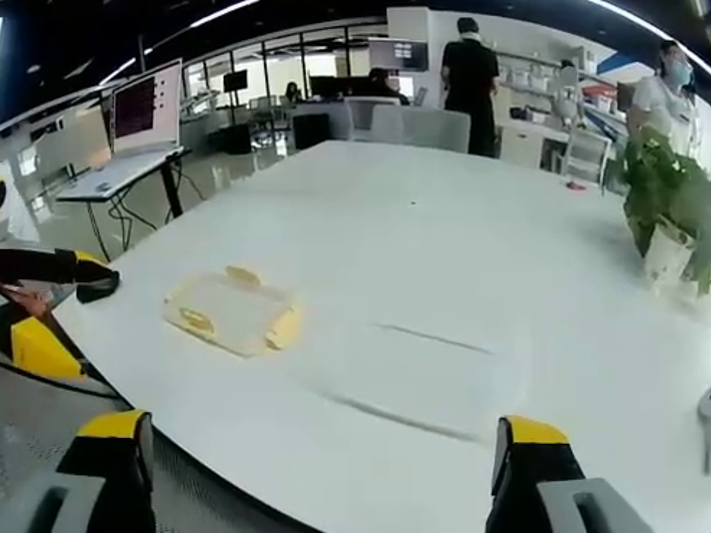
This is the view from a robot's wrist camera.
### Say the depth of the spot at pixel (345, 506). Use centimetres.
17.9 cm.

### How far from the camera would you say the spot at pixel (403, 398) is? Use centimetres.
26.4 cm.

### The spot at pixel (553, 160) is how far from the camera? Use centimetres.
228.1 cm.

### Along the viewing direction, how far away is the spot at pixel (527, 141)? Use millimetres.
2259 mm.

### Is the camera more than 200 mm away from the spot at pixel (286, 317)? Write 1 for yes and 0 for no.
1

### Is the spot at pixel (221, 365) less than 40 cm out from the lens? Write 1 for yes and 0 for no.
1

